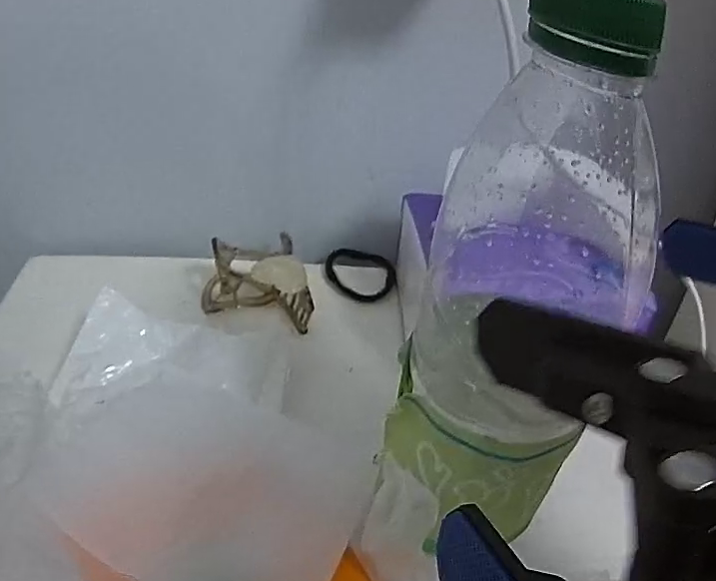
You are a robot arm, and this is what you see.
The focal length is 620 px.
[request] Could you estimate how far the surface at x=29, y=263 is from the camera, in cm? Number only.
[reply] 36.9
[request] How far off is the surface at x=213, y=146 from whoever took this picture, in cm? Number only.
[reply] 34.7
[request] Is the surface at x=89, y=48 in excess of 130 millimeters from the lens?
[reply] yes
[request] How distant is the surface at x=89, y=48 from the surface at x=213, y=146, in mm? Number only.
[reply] 92
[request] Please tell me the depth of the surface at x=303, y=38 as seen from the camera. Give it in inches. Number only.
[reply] 12.5
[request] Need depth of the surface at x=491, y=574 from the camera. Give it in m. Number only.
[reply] 0.090
